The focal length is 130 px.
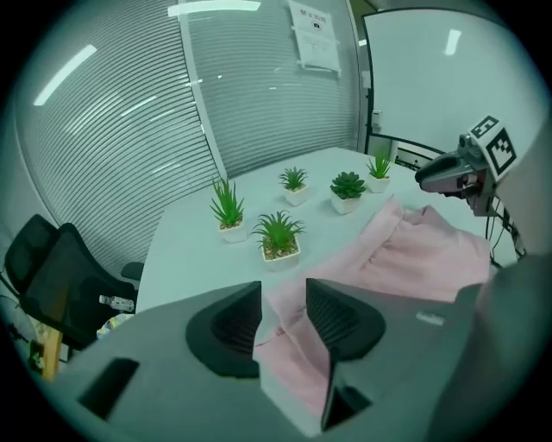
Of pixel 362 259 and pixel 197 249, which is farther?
pixel 197 249

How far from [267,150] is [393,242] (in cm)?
66.7

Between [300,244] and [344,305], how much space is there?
18.6cm

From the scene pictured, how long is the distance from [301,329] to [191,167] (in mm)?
680

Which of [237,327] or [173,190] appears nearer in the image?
[237,327]

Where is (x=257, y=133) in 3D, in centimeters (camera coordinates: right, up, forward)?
(-11.3, 42.2, 57.3)

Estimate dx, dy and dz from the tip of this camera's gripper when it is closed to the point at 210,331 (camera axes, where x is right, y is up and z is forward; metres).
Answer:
(-0.036, 0.007, -0.070)

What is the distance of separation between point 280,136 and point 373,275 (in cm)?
72.2

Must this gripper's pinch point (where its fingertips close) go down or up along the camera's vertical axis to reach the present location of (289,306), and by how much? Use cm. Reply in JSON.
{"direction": "down", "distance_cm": 6.2}

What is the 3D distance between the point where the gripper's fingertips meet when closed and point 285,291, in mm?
75

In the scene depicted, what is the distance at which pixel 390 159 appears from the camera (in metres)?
1.421

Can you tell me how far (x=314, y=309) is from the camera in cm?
8.2

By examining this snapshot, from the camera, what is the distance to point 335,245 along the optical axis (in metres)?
0.221

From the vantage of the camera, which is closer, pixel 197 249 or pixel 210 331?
pixel 210 331

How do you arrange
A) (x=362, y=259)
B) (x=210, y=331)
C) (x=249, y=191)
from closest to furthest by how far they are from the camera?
1. (x=210, y=331)
2. (x=362, y=259)
3. (x=249, y=191)

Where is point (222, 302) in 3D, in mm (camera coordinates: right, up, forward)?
(-32, -47, 61)

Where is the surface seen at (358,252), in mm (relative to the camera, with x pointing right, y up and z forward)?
(127, -56, 191)

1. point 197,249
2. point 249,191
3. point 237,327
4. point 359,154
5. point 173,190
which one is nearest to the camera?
point 237,327

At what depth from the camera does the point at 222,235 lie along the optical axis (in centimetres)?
24.1

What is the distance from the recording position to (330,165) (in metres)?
0.515

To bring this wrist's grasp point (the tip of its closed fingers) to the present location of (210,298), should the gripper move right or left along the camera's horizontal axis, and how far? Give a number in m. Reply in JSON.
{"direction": "left", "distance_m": 0.049}

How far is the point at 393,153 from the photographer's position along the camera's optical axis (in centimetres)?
133.8

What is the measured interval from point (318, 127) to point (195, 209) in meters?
0.822

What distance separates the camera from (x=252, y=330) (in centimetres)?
8.0

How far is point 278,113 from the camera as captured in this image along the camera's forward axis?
0.560 meters

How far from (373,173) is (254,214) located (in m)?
0.341

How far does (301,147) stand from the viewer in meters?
0.729
